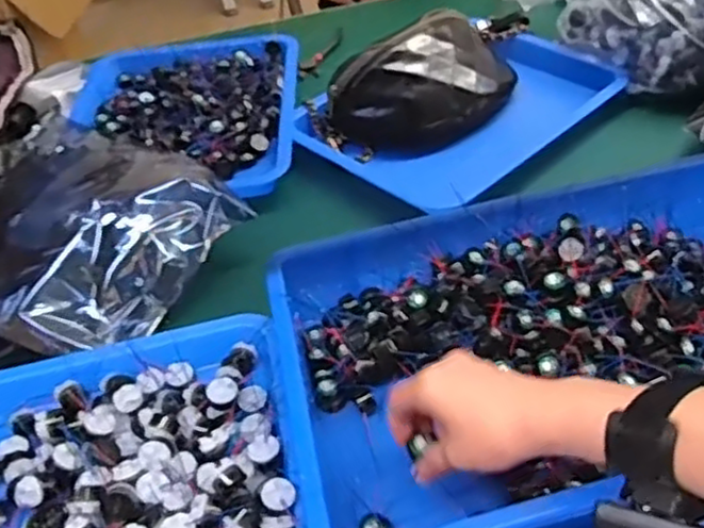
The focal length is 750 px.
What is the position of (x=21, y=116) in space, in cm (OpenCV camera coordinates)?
(-36.9, -16.4, 90.6)

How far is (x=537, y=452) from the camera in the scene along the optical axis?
380 mm

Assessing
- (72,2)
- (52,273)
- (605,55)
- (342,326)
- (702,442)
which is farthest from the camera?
(72,2)

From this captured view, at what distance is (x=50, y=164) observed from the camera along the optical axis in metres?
0.787

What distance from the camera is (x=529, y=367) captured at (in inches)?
21.29

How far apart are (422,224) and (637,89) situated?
0.372m

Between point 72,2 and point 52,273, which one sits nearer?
point 52,273

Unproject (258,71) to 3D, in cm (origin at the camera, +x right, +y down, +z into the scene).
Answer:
(-10.7, -22.5, 92.0)

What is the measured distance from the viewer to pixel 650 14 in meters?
0.787

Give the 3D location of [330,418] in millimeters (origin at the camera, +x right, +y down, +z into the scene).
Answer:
(-15, 115, 550)

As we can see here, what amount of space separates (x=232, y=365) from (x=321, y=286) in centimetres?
9.5

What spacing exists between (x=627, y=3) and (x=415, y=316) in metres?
0.467

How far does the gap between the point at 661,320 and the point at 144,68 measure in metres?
0.691

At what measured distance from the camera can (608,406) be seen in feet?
1.146

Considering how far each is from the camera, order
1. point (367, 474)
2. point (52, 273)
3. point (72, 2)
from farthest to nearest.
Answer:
point (72, 2) > point (52, 273) > point (367, 474)

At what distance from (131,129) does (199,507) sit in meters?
0.493

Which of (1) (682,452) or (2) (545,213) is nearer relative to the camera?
(1) (682,452)

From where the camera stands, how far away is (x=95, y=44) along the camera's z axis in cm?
245.6

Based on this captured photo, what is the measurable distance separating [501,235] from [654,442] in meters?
0.290

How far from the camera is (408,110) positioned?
789mm

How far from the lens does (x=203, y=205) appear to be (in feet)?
2.265

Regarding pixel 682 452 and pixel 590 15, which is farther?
pixel 590 15

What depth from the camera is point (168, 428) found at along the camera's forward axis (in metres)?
0.535
